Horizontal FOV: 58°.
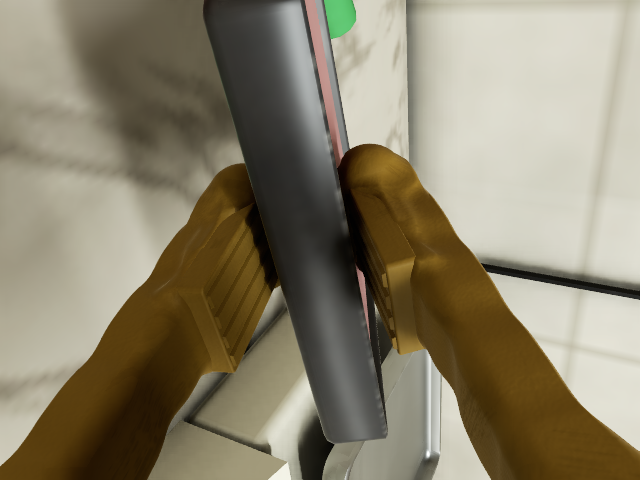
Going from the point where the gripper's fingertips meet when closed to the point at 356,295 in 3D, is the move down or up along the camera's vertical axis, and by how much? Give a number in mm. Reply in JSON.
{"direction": "down", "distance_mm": 18}

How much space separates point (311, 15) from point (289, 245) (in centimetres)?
5.2

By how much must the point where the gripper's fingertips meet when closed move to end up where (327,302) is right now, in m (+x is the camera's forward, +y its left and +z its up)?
(-0.017, -0.003, -0.020)

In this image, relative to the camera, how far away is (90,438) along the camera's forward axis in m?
0.08

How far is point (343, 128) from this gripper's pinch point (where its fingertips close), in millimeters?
46

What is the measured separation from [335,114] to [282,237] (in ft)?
0.21

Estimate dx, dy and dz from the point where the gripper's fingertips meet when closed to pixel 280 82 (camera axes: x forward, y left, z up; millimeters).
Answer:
(-43, 5, 18)

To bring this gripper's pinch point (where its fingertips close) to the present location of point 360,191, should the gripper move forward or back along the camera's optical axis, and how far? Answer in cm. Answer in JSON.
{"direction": "back", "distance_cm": 1.9}

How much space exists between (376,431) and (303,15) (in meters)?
0.10

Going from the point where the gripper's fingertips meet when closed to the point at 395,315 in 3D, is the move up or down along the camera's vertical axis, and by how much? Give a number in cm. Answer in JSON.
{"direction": "down", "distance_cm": 2.0}

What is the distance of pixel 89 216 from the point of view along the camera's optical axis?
0.685ft

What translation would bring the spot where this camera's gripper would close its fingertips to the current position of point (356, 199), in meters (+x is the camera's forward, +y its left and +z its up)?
(-0.021, -0.009, 0.001)

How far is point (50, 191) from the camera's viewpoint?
0.19 meters

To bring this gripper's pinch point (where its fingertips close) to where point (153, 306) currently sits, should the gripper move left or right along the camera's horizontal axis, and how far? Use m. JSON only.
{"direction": "left", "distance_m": 0.027}

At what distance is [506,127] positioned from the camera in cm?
46.9

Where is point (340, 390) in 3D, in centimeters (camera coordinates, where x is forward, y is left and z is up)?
(13.3, -0.5, -3.5)

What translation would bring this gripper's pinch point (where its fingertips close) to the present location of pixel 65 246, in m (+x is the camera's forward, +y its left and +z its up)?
(0.066, 0.087, -0.010)

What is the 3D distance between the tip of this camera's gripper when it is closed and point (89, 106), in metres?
0.11

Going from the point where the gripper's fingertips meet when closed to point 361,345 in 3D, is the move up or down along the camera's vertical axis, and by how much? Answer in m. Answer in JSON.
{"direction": "down", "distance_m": 0.030}

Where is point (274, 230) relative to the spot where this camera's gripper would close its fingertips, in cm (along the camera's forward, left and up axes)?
(-2.7, 0.7, -0.5)
